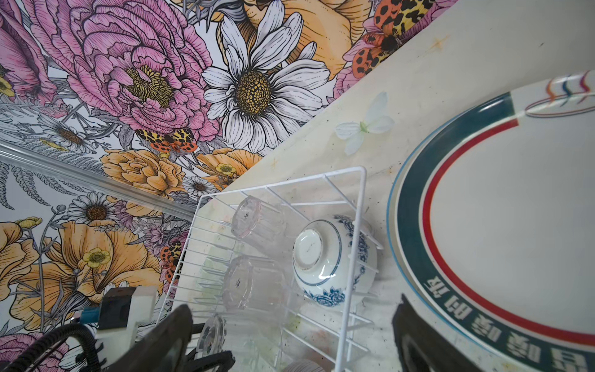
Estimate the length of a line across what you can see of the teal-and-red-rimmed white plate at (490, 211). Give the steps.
Physical span ≈ 19.0 cm
Edges: (490, 100), (490, 349)
Span in the image = 349 − 100 = 249 px
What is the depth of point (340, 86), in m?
0.446
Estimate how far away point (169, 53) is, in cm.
40.1
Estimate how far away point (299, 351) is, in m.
0.300
